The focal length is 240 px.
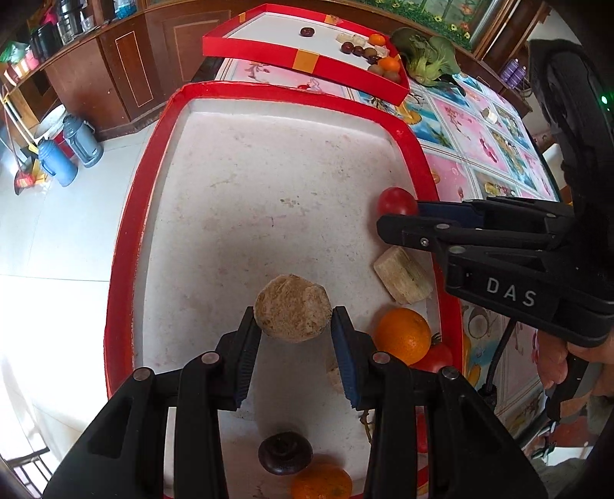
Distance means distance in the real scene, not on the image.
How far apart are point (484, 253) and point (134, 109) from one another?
153.0cm

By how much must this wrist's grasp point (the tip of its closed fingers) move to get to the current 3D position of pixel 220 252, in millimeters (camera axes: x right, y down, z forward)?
(-44, -34, 5)

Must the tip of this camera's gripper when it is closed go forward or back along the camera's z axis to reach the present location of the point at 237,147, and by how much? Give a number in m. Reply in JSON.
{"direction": "forward", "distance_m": 0.031}

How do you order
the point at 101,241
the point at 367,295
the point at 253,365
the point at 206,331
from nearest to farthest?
the point at 253,365, the point at 206,331, the point at 367,295, the point at 101,241

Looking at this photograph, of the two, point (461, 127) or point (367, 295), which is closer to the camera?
point (367, 295)

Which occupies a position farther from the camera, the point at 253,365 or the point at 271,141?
the point at 271,141

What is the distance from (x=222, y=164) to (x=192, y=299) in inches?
3.73

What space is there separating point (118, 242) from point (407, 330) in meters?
0.160

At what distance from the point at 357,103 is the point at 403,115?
10.5cm

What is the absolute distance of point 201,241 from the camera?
13.5cm

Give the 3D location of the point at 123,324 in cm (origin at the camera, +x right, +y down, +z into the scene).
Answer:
(-8.8, 3.7, 9.4)

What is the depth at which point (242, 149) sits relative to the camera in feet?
0.529

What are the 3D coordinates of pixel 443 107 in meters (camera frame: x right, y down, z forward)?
(0.233, -0.226, 0.265)

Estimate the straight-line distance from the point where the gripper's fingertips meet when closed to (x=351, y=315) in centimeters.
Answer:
3.6

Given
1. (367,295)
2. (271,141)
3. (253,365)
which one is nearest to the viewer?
(253,365)

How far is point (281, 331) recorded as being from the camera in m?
0.101

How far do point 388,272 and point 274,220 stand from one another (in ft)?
0.254

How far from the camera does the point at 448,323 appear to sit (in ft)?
0.441

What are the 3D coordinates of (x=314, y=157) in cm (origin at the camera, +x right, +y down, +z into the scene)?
(1.5, -7.3, 17.2)

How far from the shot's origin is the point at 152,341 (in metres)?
0.110

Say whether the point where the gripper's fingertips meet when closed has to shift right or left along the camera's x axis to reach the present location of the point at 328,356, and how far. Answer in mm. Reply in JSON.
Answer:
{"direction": "right", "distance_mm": 20}

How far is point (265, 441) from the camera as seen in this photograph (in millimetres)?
94

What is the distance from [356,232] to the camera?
159 mm

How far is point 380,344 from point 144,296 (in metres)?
0.139

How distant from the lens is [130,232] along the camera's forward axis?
0.106m

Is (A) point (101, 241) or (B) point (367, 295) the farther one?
(A) point (101, 241)

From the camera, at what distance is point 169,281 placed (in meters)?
0.123
